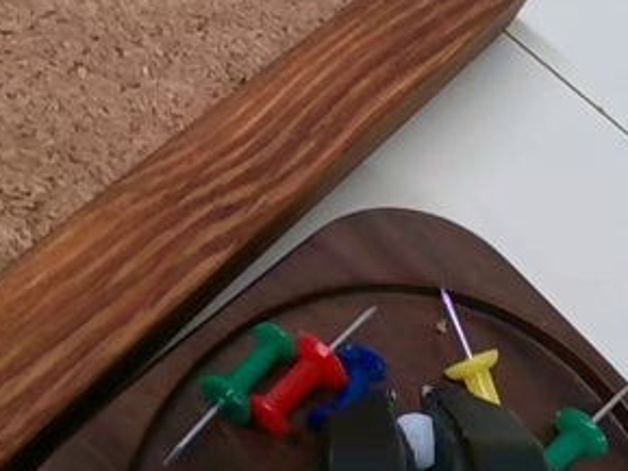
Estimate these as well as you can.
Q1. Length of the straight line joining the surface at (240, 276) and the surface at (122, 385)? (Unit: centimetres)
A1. approx. 2.6 cm

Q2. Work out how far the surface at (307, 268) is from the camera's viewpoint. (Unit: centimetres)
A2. approx. 12.2 cm

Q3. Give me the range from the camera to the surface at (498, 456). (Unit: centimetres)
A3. approx. 7.3 cm

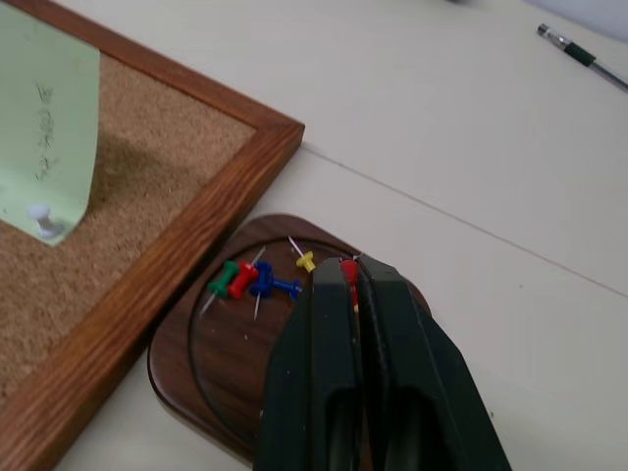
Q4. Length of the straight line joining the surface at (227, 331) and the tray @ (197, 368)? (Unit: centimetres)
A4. approx. 1.6 cm

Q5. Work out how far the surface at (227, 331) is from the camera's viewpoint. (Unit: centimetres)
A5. approx. 13.4 cm

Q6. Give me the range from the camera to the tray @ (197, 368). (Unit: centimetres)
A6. approx. 12.5 cm

